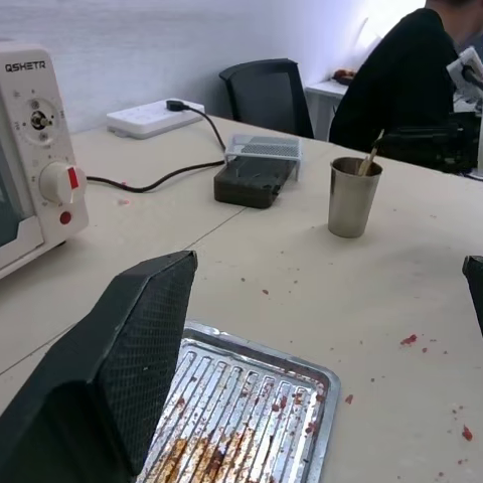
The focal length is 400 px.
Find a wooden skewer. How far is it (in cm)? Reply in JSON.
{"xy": [365, 165], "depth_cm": 47.4}
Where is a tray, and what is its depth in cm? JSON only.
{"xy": [249, 412], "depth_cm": 26.6}
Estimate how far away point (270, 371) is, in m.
0.294
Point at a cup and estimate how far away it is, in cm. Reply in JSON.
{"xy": [351, 190], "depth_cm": 45.8}
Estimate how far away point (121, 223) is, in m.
0.461
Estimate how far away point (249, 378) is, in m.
0.287
